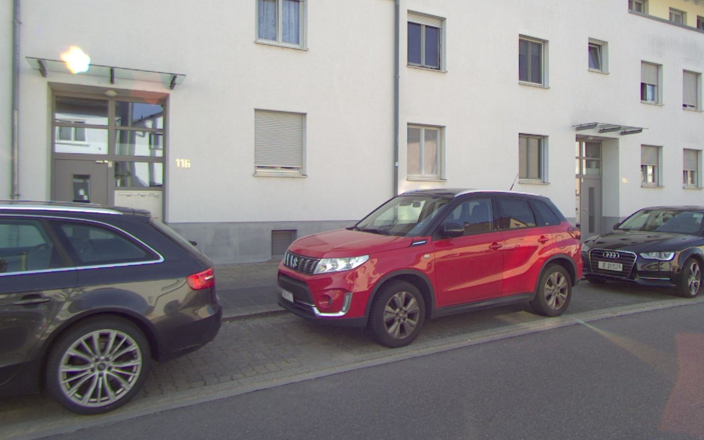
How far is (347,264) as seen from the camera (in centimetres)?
481

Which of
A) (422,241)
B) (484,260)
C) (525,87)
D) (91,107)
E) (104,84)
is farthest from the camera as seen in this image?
(525,87)

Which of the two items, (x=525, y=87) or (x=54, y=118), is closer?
(x=54, y=118)

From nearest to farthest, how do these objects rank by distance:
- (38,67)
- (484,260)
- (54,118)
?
(484,260), (38,67), (54,118)

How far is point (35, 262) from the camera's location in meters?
4.04

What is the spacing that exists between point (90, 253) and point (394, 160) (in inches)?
353

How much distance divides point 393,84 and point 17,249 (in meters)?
8.95

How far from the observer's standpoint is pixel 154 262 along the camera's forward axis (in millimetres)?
3872

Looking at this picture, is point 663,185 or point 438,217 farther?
point 663,185

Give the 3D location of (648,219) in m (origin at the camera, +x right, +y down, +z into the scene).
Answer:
(6.04, -0.01, 9.81)

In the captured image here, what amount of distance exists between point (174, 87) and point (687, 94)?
18026mm

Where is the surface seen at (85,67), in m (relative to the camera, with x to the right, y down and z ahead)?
(-4.90, -2.71, 8.88)

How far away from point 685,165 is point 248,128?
657 inches

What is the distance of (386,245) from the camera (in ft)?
16.3

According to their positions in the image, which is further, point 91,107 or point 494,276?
point 91,107

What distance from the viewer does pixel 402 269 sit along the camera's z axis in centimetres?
521

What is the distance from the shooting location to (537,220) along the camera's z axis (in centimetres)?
623

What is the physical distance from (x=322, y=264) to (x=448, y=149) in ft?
27.6

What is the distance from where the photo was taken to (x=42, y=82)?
347 inches

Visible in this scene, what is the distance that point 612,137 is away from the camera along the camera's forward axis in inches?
620

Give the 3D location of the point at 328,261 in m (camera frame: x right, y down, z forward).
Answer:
(-0.23, 0.40, 4.97)

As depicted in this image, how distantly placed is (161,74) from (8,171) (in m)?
3.10

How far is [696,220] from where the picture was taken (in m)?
8.21
